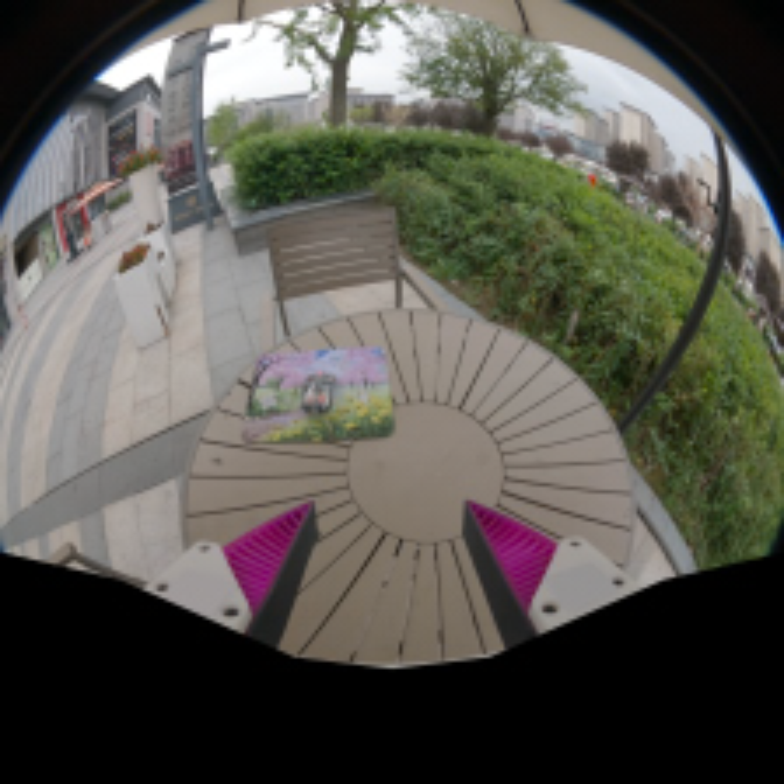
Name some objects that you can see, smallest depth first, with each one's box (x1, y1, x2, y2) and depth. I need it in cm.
1. colorful floral mouse pad: [242, 346, 396, 444], 55.1 cm
2. brown slatted chair: [270, 206, 444, 336], 103.8 cm
3. white planter: [140, 224, 175, 301], 210.1 cm
4. green hedge: [228, 130, 500, 210], 239.9 cm

